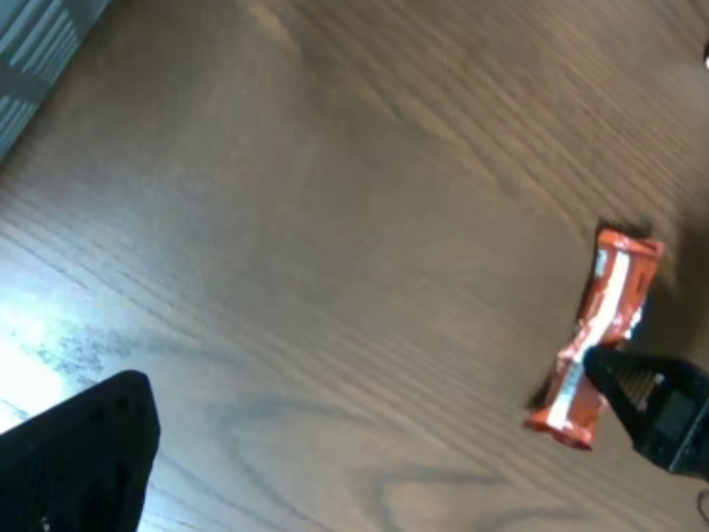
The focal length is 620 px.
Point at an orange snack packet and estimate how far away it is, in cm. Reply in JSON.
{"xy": [626, 256], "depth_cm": 47.8}
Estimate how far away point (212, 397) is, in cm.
37.9
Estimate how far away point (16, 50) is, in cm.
18.8
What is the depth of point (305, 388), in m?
0.401
